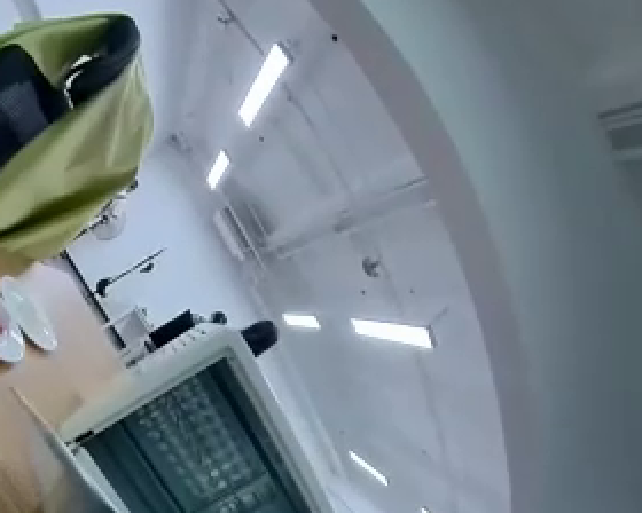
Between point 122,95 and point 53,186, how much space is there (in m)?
0.206

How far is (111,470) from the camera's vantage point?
1.030 ft

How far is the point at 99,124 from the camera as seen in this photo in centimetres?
53.1

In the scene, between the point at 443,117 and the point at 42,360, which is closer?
the point at 42,360

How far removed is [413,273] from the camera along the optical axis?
152.04 inches

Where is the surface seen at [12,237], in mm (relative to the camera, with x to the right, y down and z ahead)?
(-561, -86, 508)

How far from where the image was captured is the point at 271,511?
40.2cm

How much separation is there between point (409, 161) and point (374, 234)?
972mm

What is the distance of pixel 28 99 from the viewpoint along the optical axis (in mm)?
392

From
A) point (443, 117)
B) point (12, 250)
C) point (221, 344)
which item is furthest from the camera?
point (443, 117)

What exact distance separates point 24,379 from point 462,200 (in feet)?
5.001

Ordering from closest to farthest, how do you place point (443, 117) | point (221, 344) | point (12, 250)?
point (221, 344), point (12, 250), point (443, 117)

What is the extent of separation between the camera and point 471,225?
1495 millimetres

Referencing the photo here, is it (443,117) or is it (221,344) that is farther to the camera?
(443,117)

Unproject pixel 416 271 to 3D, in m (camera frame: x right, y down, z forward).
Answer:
(0.959, 0.127, 3.827)

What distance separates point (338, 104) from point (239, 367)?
3491 mm

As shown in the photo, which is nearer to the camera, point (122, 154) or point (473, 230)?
point (122, 154)

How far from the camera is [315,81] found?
3519mm

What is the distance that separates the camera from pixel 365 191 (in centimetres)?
386.2

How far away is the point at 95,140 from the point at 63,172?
0.267ft

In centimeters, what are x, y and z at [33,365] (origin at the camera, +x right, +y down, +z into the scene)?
(-39.8, 13.1, 35.9)

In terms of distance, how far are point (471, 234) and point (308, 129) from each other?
2834 mm

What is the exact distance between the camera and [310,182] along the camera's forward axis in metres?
4.410
